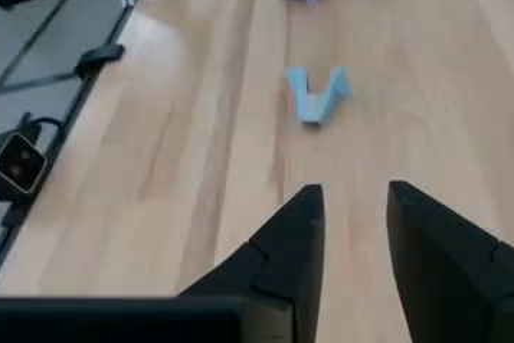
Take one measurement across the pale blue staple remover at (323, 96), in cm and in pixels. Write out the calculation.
True span ≈ 4.8 cm
Edges: (294, 96), (349, 96)
Span in pixels = 349 - 294 = 55 px
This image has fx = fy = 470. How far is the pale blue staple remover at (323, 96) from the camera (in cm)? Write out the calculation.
Distance = focal length · true span / span in pixels = 470 · 4.8 / 55 = 41.0 cm
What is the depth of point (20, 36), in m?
2.734
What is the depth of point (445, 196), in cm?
30.5
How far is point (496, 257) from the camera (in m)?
0.068
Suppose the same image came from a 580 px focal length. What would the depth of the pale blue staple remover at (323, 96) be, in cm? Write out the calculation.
Distance = focal length · true span / span in pixels = 580 · 4.8 / 55 = 50.6 cm
